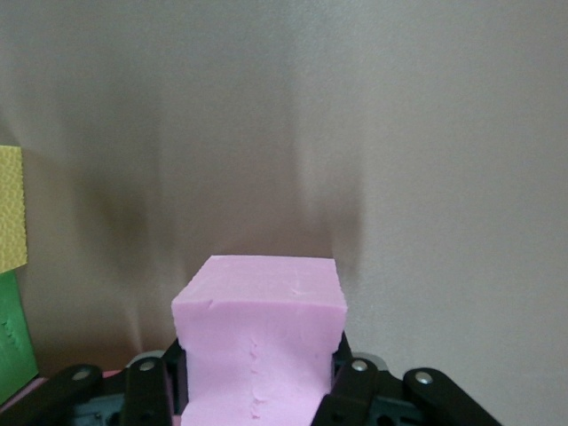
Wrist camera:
Pixel (481,277) — depth? Tell me briefly.

It's about 176 millimetres away.

Compare the depth of pixel (3,156) and the pink block at (258,333); which is closer to the camera? Tell me briefly.

The pink block at (258,333) is nearer the lens.

Determine whether pixel (32,149) or pixel (207,375) is closer to the camera. Tell me briefly.

It looks like pixel (207,375) is nearer.

Compare pixel (328,355) with pixel (504,98): which one is closer to the camera? Tell me briefly.

Pixel (328,355) is closest.

Find the distance between pixel (427,303) and the camera. Tell me briefly.

It's 179 millimetres away.

